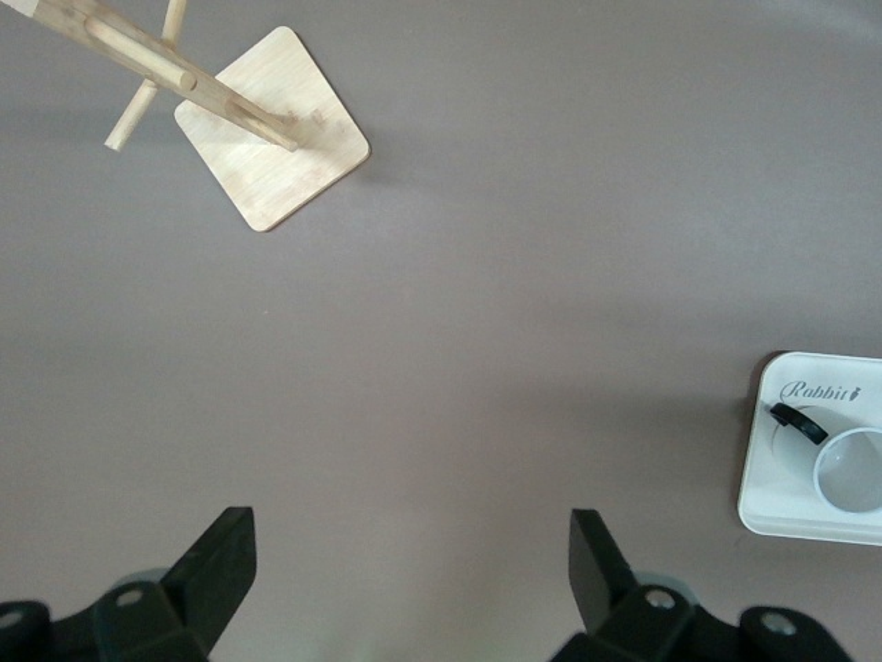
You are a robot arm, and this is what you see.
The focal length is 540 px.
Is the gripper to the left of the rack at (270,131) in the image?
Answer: no
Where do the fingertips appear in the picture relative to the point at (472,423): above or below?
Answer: In the picture, the fingertips are below the point at (472,423).
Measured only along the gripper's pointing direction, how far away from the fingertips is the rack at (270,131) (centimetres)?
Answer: Close to 34.6 cm.
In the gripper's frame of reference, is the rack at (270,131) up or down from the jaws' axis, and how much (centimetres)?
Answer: Move 22.2 cm up.
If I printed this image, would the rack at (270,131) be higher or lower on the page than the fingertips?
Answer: In the image, the rack at (270,131) appears higher than the fingertips.
